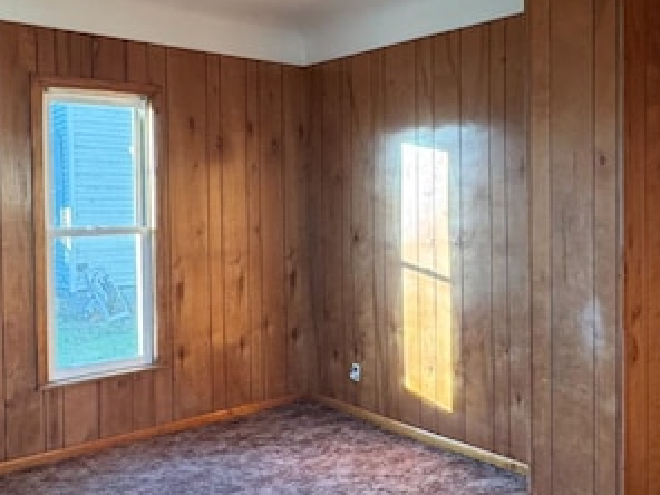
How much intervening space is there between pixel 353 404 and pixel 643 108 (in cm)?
260

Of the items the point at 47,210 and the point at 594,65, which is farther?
the point at 47,210

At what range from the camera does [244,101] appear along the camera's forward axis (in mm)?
4391

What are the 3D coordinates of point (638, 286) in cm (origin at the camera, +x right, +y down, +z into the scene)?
(120, 15, 267)

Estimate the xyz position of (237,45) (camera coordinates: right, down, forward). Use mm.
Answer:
(-593, -1296, 4338)

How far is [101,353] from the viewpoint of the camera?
12.9 feet

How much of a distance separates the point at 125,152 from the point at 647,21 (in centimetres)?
280

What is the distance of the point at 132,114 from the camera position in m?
4.00

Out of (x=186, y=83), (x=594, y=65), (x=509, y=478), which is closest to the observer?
(x=594, y=65)

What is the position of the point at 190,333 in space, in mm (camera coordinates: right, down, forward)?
(-852, 517, 4212)

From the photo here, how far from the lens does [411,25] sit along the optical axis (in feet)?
12.8

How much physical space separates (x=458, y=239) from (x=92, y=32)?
2318 millimetres

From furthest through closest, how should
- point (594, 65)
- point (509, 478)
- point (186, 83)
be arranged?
point (186, 83) → point (509, 478) → point (594, 65)

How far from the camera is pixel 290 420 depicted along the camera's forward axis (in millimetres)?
4312

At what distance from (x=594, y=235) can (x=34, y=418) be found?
2919 millimetres

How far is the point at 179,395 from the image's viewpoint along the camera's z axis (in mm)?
4172

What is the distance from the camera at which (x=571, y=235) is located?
2746 mm

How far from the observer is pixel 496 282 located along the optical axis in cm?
356

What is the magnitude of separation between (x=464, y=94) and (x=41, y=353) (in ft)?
8.65

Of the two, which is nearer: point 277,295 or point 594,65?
point 594,65

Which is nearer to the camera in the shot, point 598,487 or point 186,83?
point 598,487

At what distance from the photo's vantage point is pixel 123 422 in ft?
13.0

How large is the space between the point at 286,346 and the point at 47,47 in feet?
7.72
